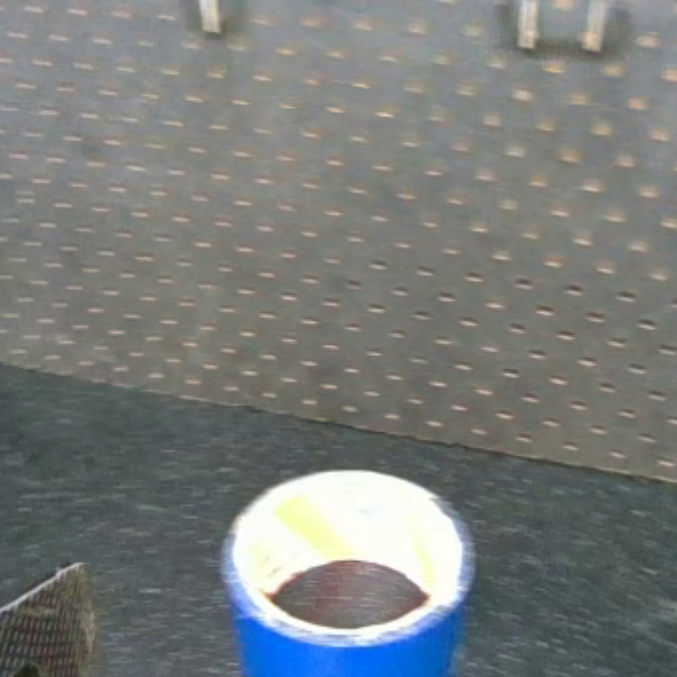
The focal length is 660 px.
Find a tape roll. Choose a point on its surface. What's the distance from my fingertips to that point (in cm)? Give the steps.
Where the fingertips would meet: pixel (402, 570), depth ≈ 9.9 cm
Tape roll: pixel (360, 673), depth ≈ 22.3 cm
Ahead = object depth - fingertip depth = 22.3 - 9.9 = 12.4 cm
Right of the fingertips ≈ -1.4 cm
Down from the fingertips ≈ 7.3 cm
Straight-line distance = √(ahead² + right² + down²) = √(12.4² + (-1.4)² + 7.3²) = 14.5 cm
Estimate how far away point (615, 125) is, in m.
0.30
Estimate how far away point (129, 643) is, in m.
0.27
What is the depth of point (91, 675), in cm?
25.4
